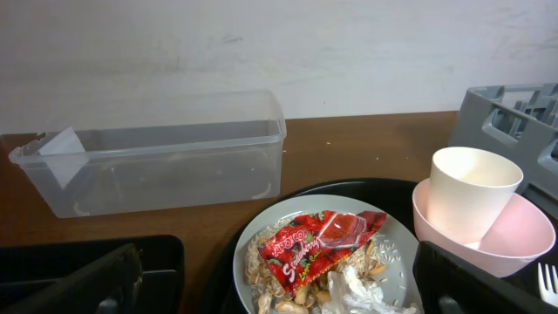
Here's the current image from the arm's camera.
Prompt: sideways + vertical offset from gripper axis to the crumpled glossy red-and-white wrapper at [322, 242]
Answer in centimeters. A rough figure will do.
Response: right by 4 centimeters; down by 11 centimeters

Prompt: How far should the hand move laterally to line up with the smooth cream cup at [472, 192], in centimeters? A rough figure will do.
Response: right by 17 centimeters

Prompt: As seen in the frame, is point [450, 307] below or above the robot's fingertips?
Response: below

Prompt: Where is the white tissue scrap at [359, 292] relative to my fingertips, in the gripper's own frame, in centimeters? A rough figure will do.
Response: right by 6 centimeters; down by 12 centimeters; forward by 8 centimeters

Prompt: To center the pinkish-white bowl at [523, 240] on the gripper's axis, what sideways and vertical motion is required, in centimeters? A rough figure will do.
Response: right by 24 centimeters; down by 12 centimeters

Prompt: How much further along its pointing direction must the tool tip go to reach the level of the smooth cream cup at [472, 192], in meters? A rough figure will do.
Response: 0.14 meters

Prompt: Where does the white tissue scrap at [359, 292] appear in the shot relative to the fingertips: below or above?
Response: below

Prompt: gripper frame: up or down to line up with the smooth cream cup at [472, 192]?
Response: down

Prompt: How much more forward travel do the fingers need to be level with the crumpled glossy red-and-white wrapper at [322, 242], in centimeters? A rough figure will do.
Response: 13 centimeters

